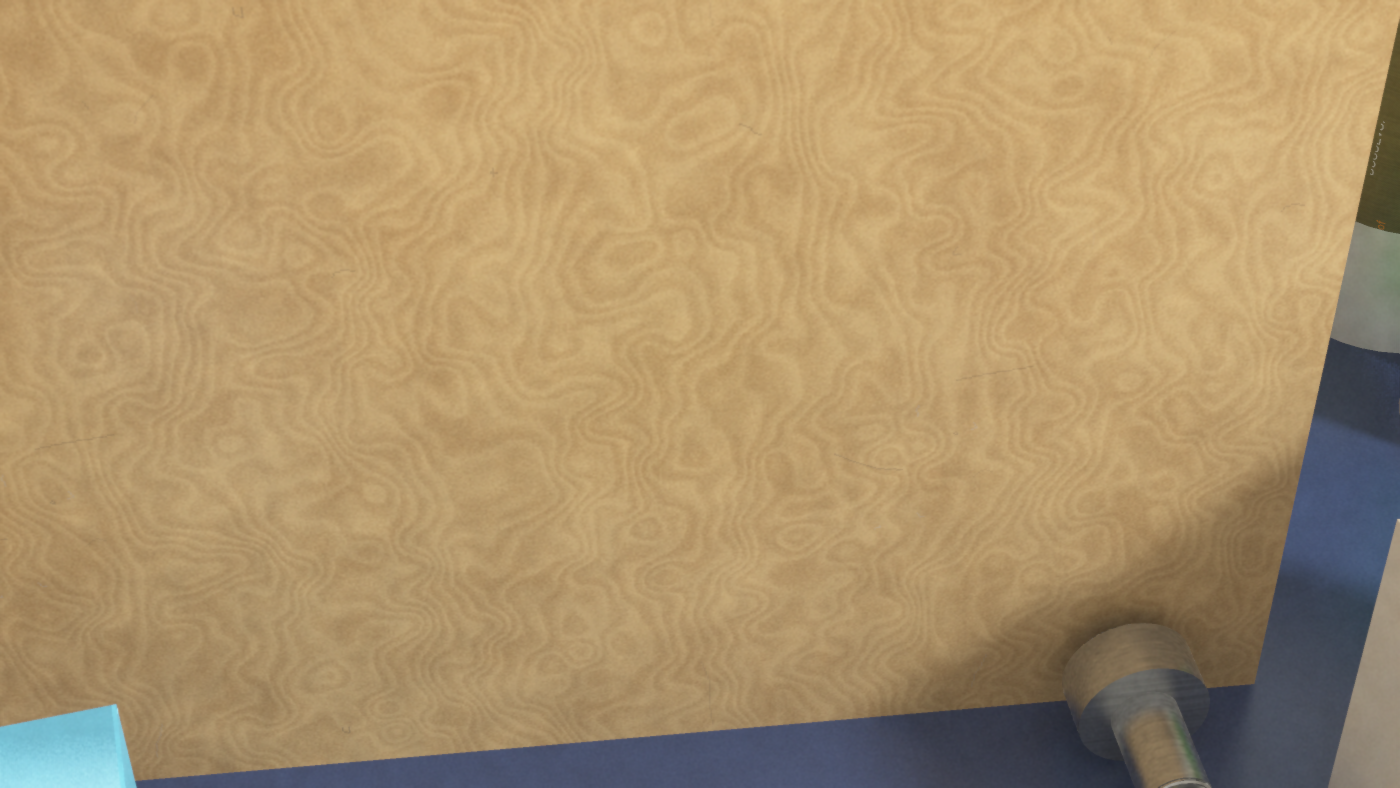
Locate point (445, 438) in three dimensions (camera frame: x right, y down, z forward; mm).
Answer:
(-52, 9, 477)

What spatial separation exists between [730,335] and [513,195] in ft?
0.18

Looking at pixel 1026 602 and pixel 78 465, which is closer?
pixel 78 465

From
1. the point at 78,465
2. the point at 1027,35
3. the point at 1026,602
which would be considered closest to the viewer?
the point at 1027,35

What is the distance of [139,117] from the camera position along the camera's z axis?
1.378ft

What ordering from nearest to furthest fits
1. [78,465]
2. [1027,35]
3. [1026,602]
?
[1027,35], [78,465], [1026,602]

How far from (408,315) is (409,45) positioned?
0.06 meters

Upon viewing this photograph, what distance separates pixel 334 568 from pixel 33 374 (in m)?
0.08

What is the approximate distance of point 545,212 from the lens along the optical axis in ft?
1.45

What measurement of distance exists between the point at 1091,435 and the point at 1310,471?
13.8 cm

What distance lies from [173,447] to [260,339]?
3.3cm

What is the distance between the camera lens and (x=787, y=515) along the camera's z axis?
19.74 inches

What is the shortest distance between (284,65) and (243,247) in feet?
0.14

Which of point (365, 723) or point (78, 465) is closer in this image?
point (78, 465)

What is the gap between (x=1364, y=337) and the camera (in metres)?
0.65

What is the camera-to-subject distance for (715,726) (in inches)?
21.34

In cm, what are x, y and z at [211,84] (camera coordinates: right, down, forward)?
(-8.7, -5.5, 41.7)

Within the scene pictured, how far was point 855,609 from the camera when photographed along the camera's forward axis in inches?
20.56

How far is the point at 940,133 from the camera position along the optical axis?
44.2 centimetres

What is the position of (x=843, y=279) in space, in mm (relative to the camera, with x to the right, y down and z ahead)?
(28, -23, 462)

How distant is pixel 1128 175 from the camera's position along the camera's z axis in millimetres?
453

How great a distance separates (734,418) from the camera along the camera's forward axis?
18.97 inches

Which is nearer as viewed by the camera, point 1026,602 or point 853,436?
point 853,436
